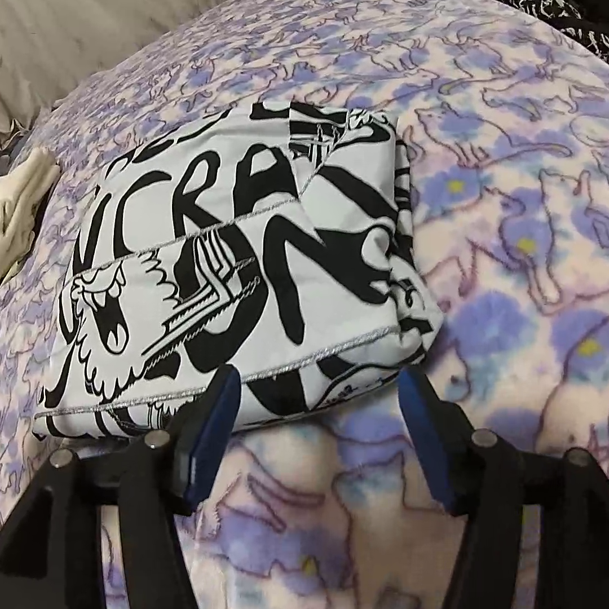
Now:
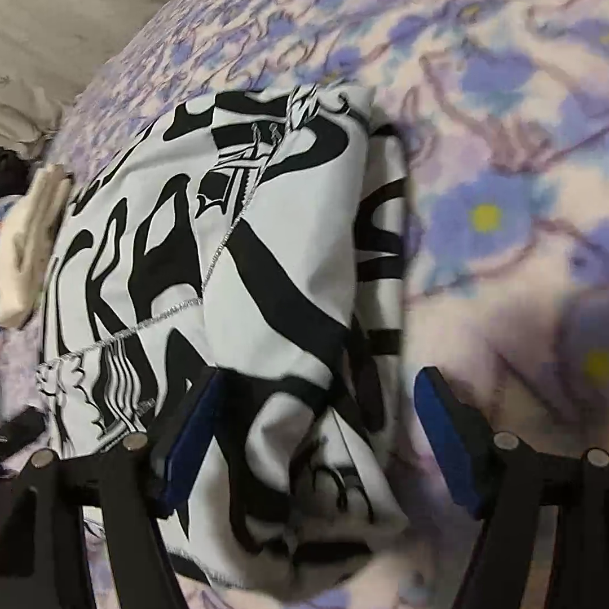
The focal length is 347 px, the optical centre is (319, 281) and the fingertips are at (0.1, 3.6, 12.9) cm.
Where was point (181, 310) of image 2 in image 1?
[281, 205]
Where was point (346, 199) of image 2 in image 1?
[391, 163]
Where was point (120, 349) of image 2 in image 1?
[213, 235]
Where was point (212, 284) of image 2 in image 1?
[307, 192]
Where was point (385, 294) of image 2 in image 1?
[405, 217]
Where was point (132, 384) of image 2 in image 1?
[224, 256]
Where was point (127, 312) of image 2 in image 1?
[224, 211]
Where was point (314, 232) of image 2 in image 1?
[377, 173]
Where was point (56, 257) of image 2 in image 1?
[105, 194]
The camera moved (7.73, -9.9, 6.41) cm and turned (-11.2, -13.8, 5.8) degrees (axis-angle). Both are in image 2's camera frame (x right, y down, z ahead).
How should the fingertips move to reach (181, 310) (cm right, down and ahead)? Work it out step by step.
In image 1: (281, 205)
Lens distortion: small
Without the rotation = (281, 205) rotated by (11.2, 13.8, -5.8) degrees = (354, 130)
Shift in y = 130 − 310 = -180 px
Pixels from centre = 130 − 281 = -151 px
Depth = (focal length × move down − pixels from centre × move ahead) / shift = (347 × (-9.9) − (-151) × 6.41) / (-180) = (-3435.3 − (-967.91)) / (-180) = -2467.39 / (-180) = 13.7 cm
Right of the camera ≈ -5.8 cm
Down from the camera ≈ 1.2 cm
Offset = (right, down, depth) − fingertips = (-5.8, 1.2, 13.7) − (0.1, 3.6, 12.9) = (-5.9, -2.4, 0.8) cm
Between the fingers? no
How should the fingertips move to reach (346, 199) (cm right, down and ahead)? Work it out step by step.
In image 1: (391, 163)
Lens distortion: too large to triangulate
Estimated depth ≈ 11.9 cm
Right of the camera = (x − centre x) × depth / focal length = (346 − 319) × 11.9 / 347 = 0.9 cm
Down from the camera = (y − centre y) × depth / focal length = (199 − 281) × 11.9 / 347 = -2.8 cm
Offset = (right, down, depth) − fingertips = (0.9, -2.8, 11.9) − (0.1, 3.6, 12.9) = (0.8, -6.4, -1.0) cm
Between the fingers? no
